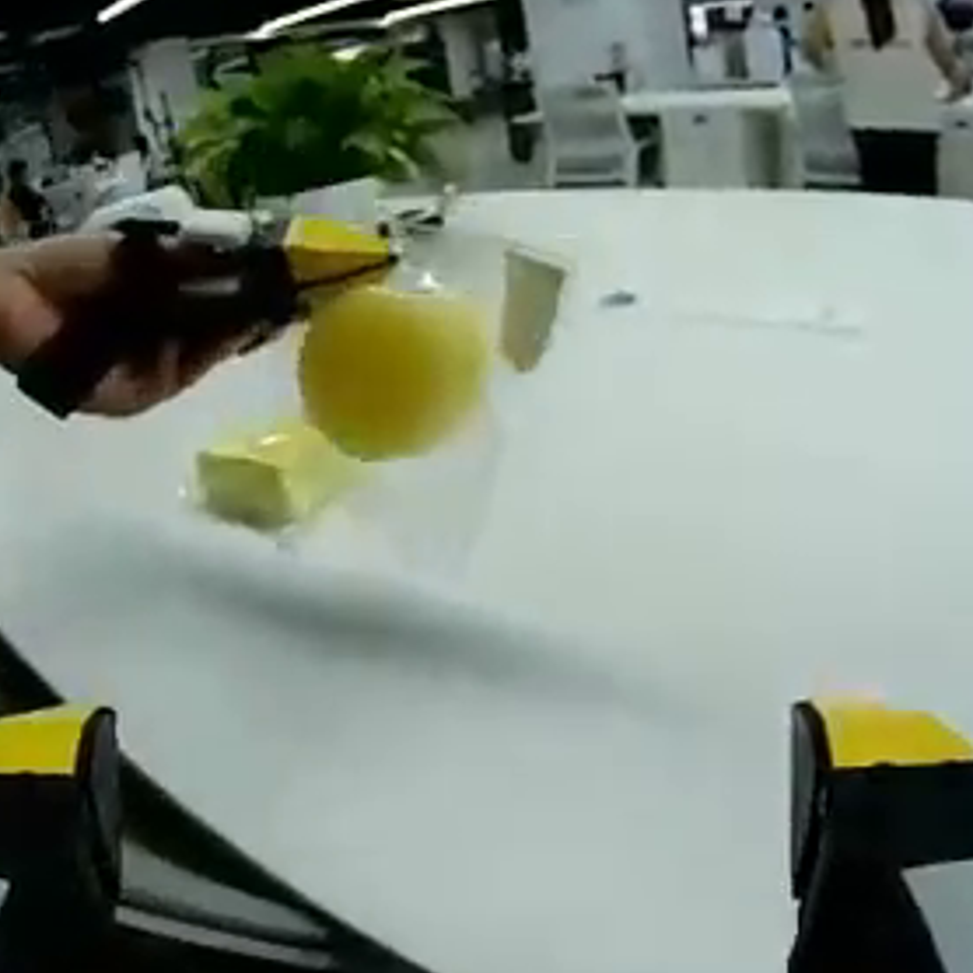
true width of the round yellow silicone block at (393,358): 80 mm
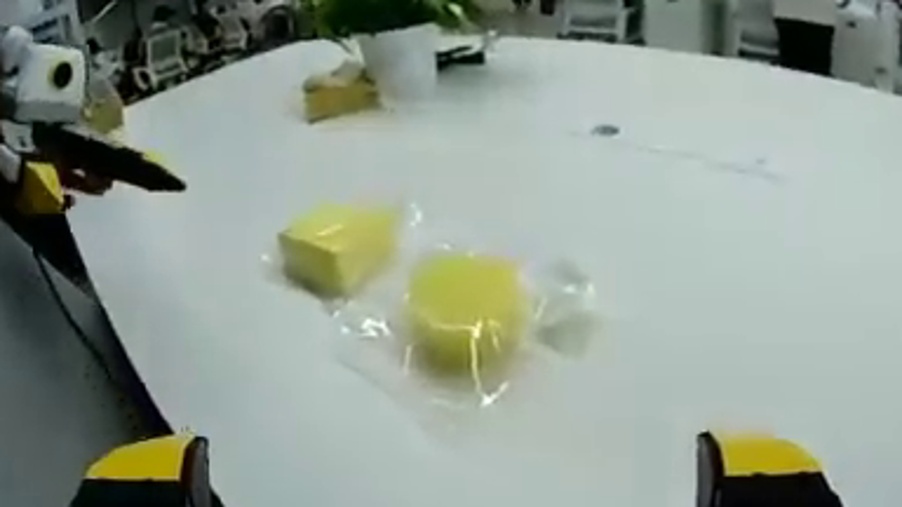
true width of the yellow silicone block at (334,249): 98 mm
